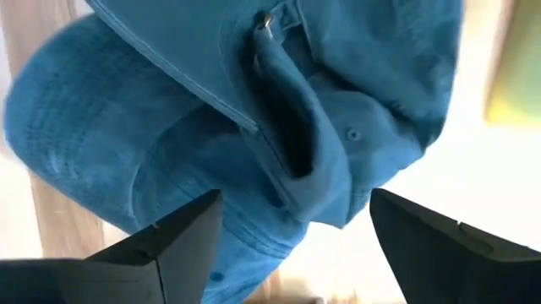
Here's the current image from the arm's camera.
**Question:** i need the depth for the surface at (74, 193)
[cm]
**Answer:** around 17.1cm

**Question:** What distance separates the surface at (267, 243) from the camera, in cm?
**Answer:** around 15.4cm

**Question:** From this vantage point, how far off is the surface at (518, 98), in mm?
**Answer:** around 234mm

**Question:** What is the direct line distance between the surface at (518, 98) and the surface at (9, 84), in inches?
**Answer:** around 15.2in

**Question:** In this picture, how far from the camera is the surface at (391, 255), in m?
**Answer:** around 0.091m

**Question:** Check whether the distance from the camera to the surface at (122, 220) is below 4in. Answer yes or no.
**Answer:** no

